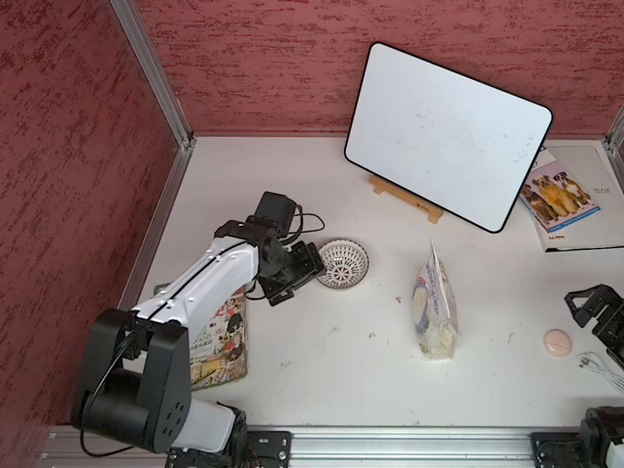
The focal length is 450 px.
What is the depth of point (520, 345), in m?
0.880
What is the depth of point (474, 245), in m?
1.021
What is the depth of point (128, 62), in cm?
101.3
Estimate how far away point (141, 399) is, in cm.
42.9
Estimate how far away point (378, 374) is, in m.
0.847
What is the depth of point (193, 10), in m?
0.988
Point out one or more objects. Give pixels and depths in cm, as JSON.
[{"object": "pink round puff", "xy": [557, 342], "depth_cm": 86.5}]
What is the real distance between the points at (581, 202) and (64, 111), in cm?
108.6
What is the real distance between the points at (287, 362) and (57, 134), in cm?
57.7
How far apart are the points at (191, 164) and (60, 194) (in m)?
0.399
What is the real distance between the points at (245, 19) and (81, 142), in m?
0.419
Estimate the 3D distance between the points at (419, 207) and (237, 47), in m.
0.567
